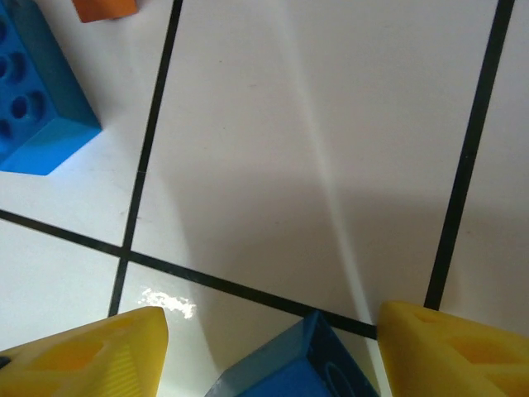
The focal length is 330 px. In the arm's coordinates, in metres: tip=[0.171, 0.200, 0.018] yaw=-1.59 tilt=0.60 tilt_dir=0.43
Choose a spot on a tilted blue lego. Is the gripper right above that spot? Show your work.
Tilted blue lego: at (297, 367)
Spot straight below the gripper: (279, 314)
Error right in the image ~ 0.012 m
Error up in the image ~ -0.003 m
Image right, in the arm's axes = (cos(yaw), sin(yaw)) = (cos(-1.59), sin(-1.59)) = (-0.019, -1.000)
Image up, in the arm's axes = (-sin(yaw), cos(yaw)) = (1.000, -0.019)
Move = error right * image right + error up * image up = 0.012 * (-0.019, -1.000) + (-0.003) * (1.000, -0.019) = (-0.003, -0.012) m
New position = tip + move = (0.171, 0.200) + (-0.003, -0.012) = (0.168, 0.188) m
Distance to move = sqrt((-0.003)**2 + (-0.012)**2) = 0.012 m
Lined up (within 0.02 m)? 0.012 < 0.02, so yes
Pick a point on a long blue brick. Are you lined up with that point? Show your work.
Long blue brick: at (33, 107)
Spot straight below the gripper: (279, 314)
Error right in the image ~ -0.070 m
Error up in the image ~ 0.065 m
Image right, in the arm's axes = (cos(yaw), sin(yaw)) = (cos(-1.59), sin(-1.59)) = (-0.019, -1.000)
Image up, in the arm's axes = (-sin(yaw), cos(yaw)) = (1.000, -0.019)
Move = error right * image right + error up * image up = -0.070 * (-0.019, -1.000) + 0.065 * (1.000, -0.019) = (0.066, 0.069) m
New position = tip + move = (0.171, 0.200) + (0.066, 0.069) = (0.237, 0.269) m
Distance to move = sqrt(0.066**2 + 0.069**2) = 0.095 m
Lined up (within 0.02 m)? 0.095 >= 0.02, so no
